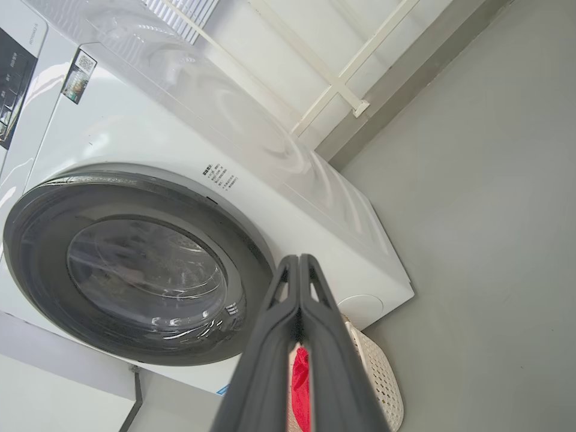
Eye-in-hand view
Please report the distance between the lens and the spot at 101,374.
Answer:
168.9 centimeters
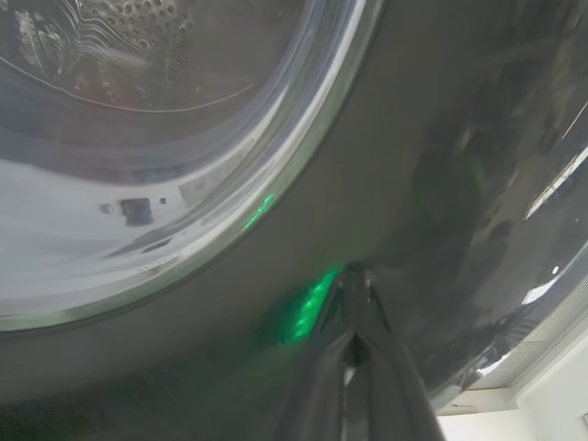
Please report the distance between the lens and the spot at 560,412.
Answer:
198.4 centimeters
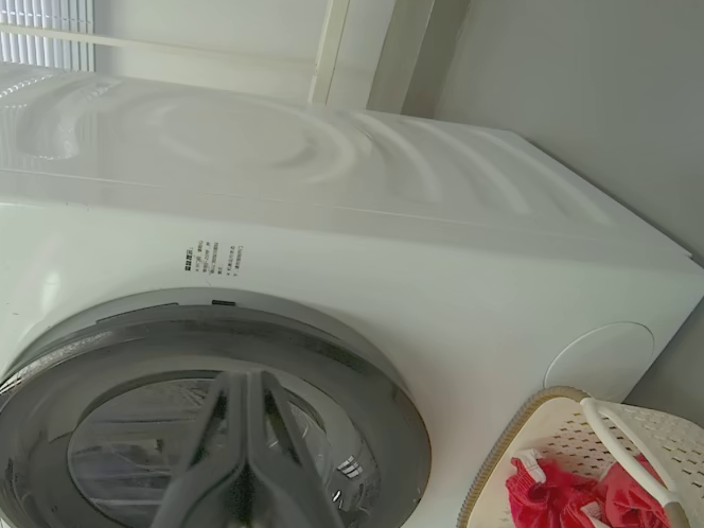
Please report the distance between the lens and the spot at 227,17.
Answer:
130.6 centimeters
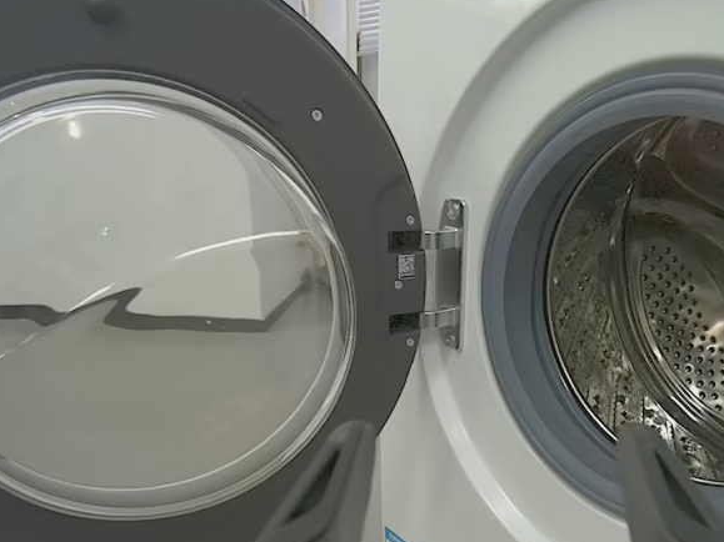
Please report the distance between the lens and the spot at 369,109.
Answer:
52.9 centimeters
